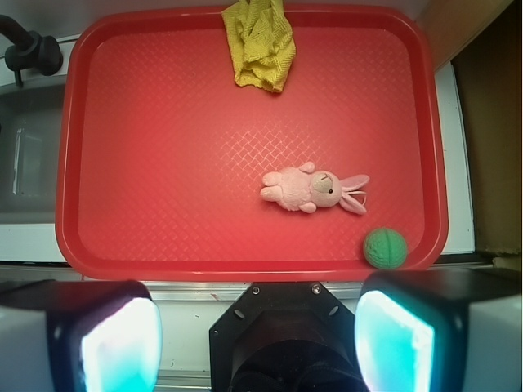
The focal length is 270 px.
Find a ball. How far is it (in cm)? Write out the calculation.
Pixel: (384, 247)
Opposite edges: (364, 248), (407, 248)
Size in pixels = 407 - 364 = 43 px
Real size ≈ 4.2 cm
Distance = focal length · real size / size in pixels = 270 · 4.2 / 43 = 26.4 cm
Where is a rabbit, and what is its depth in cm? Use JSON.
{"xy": [310, 189], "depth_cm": 26.0}
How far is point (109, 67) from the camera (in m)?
0.308
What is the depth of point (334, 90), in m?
0.296
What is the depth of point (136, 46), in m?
0.309
